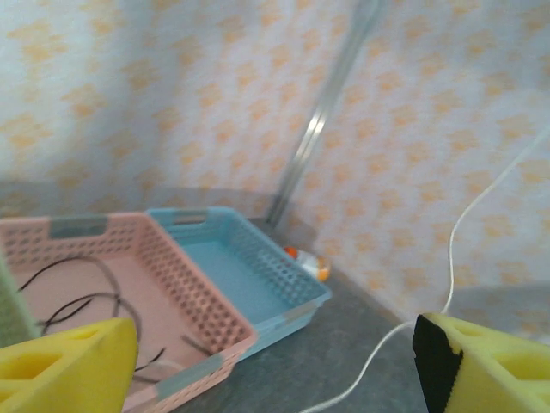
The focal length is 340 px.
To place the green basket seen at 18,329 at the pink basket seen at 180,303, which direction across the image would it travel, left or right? Right.
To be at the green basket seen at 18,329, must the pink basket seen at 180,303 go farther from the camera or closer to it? Closer.
